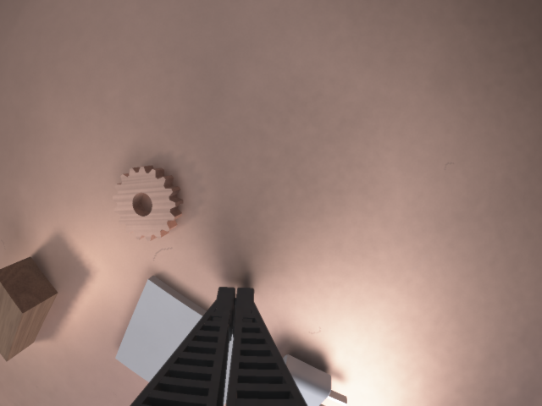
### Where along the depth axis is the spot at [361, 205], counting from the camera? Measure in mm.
131 millimetres

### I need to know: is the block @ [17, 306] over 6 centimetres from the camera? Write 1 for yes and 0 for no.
1

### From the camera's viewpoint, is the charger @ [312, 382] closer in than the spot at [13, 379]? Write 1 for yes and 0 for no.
1

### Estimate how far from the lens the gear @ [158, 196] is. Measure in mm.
136 millimetres

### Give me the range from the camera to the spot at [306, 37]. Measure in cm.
12.2 centimetres

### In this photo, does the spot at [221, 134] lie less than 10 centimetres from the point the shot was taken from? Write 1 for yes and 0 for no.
0

